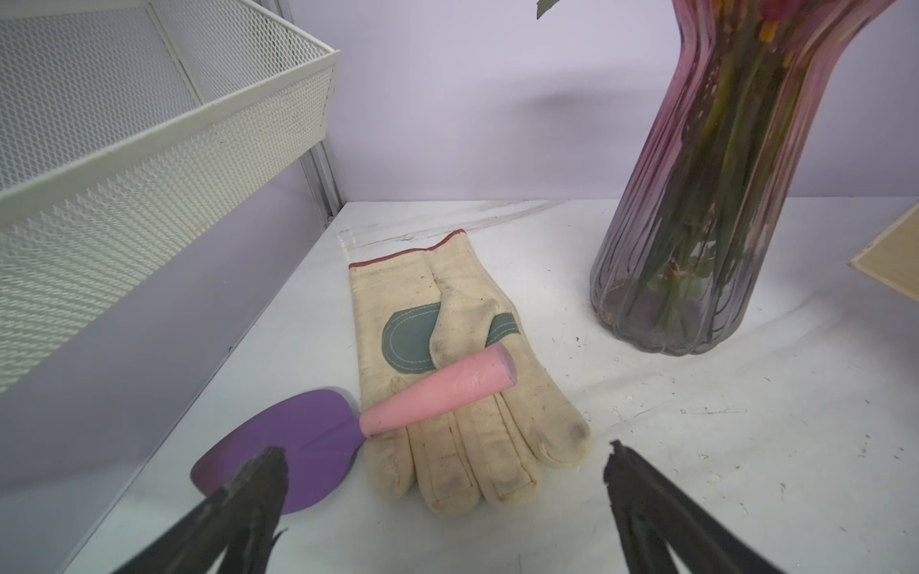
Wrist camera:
What is the depth gap between the gripper fingertips and the pink-handled purple trowel at [311, 423], along the approach direction only? No need to be exact.
=> ~9 centimetres.
sideways offset the pink-handled purple trowel at [311, 423] vs gripper
No need to be exact.
=> 10 centimetres left.
Is the beige glove at [432, 309] found on the right side of the jaws from the camera's view?
=> Nope.
how far ahead along the gripper direction is the beige glove at [432, 309]
No need to be exact.
=> ~18 centimetres.
